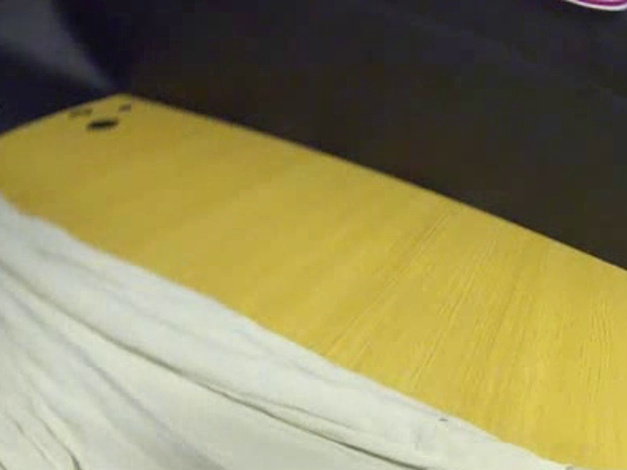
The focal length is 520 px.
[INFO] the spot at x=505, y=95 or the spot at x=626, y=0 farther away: The spot at x=505, y=95.
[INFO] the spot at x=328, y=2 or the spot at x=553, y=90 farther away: The spot at x=328, y=2.
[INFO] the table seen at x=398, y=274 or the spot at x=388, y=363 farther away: The table seen at x=398, y=274.
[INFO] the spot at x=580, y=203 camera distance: 55.4 centimetres.
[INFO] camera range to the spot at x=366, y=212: 60.9 centimetres.
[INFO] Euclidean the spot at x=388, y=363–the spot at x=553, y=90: 37.2 centimetres.
